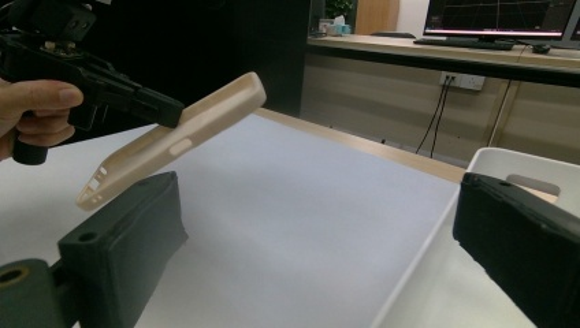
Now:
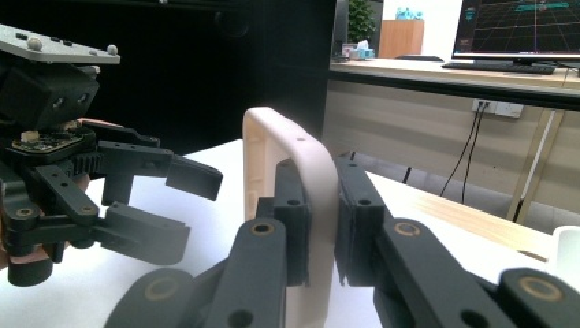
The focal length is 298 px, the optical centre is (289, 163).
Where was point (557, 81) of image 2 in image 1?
[514, 56]
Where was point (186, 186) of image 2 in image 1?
moved
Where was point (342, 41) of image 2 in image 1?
[319, 17]
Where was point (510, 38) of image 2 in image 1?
[476, 16]
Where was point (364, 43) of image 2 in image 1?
[340, 18]
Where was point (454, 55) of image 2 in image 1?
[426, 31]
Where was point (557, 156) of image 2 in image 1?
[512, 126]
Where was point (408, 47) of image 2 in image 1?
[383, 23]
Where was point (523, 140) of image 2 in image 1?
[483, 111]
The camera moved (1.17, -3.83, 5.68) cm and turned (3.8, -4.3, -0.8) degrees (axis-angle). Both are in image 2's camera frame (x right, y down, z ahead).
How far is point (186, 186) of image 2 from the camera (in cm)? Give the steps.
In image 1: it moved, so can't triangulate
Depth by eye ≈ 22.6 cm
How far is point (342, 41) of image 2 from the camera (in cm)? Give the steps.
In image 1: (319, 17)
Lens distortion: small
With the camera's turn undone = (319, 17) rotated by (-3.8, 4.3, 0.8) degrees = (342, 40)
Shift in y = 40 - 41 = -1 px, too small to triangulate
Depth by eye ≈ 212.9 cm
